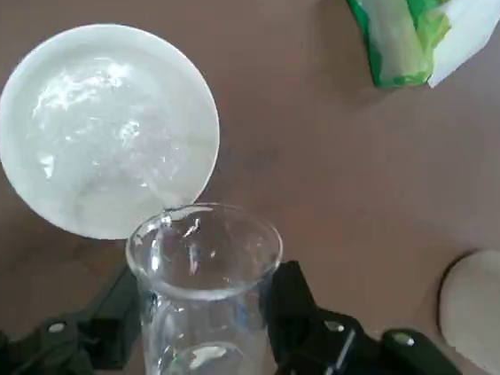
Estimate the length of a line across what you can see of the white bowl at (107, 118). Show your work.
Actual size ≈ 11.5 cm
Edge pixels: (9, 180), (201, 77)
Size in pixels = sqrt((201 - 9)^2 + (180 - 77)^2) = 218 px
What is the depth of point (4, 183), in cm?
20.9
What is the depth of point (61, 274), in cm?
22.9
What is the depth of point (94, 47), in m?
0.191
